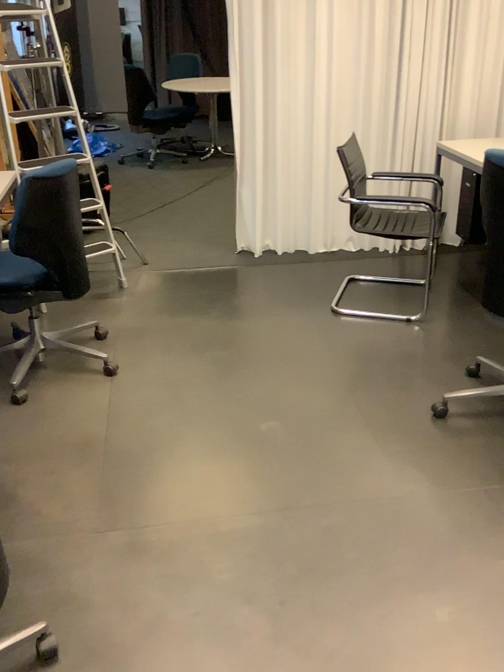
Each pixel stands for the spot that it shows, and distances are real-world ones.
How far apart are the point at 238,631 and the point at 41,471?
100 cm

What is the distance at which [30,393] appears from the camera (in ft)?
9.95

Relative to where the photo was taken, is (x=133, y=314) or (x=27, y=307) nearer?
(x=27, y=307)

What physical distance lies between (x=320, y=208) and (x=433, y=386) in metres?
1.84

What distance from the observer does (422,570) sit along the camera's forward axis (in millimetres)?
2065

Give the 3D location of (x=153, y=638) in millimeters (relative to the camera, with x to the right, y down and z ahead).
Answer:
(-247, 762, 1873)

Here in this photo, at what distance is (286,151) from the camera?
14.3 ft

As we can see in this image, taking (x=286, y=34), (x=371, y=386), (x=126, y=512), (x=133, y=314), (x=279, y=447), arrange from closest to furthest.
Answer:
(x=126, y=512)
(x=279, y=447)
(x=371, y=386)
(x=133, y=314)
(x=286, y=34)

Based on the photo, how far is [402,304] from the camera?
3836 millimetres

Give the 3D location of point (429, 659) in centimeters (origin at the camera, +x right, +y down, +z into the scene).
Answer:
(43, 79, 179)

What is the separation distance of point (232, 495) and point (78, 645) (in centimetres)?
70

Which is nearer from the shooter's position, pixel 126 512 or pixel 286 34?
pixel 126 512

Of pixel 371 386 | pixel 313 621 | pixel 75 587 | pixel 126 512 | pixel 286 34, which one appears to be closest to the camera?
pixel 313 621

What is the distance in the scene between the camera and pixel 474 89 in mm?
4282

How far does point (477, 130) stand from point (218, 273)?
6.02 ft

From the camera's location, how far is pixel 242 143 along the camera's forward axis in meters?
4.34

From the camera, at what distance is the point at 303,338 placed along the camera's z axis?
3484mm

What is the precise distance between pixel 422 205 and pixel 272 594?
2.54m

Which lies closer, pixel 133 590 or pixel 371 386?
pixel 133 590

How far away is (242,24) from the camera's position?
13.2ft

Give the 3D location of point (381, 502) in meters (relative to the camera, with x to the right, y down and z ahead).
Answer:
(0.42, 0.54, 2.35)

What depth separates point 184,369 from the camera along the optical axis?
321 centimetres

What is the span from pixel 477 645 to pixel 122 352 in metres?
2.05
